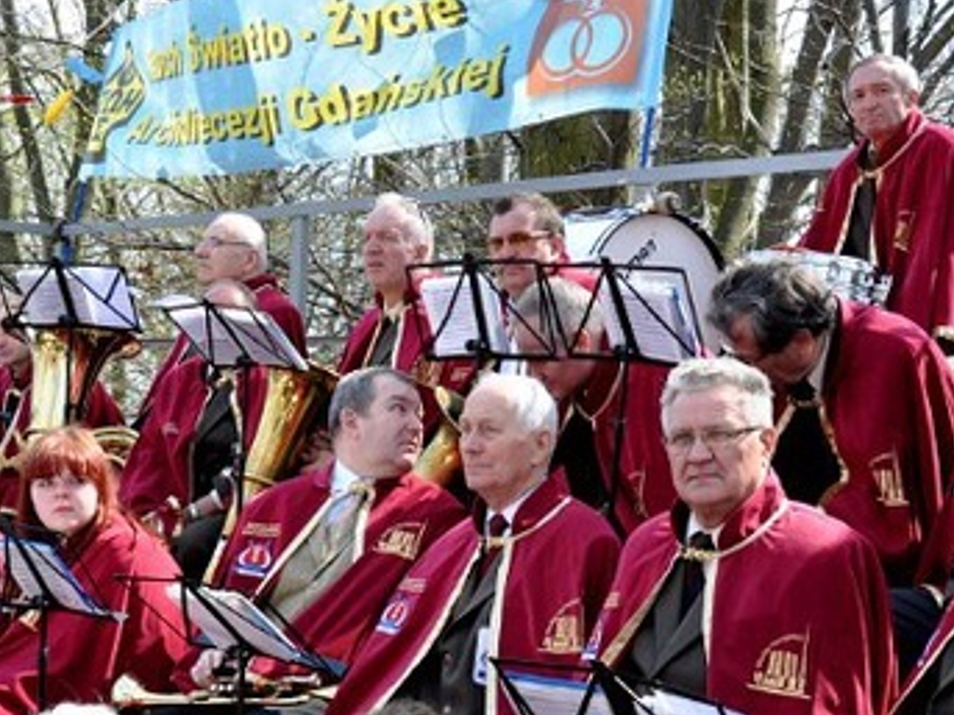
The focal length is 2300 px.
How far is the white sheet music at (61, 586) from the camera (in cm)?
715.2
